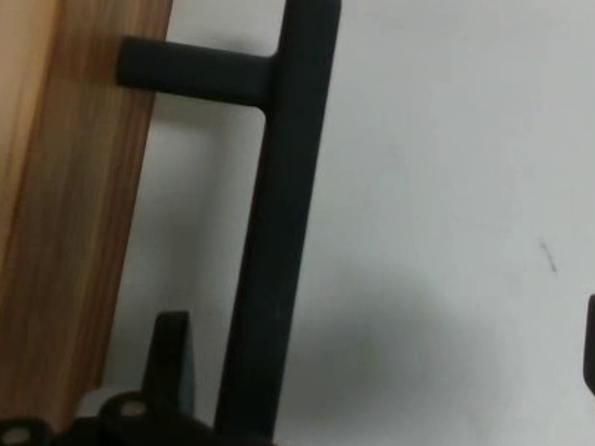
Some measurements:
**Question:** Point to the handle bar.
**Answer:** <275, 195>

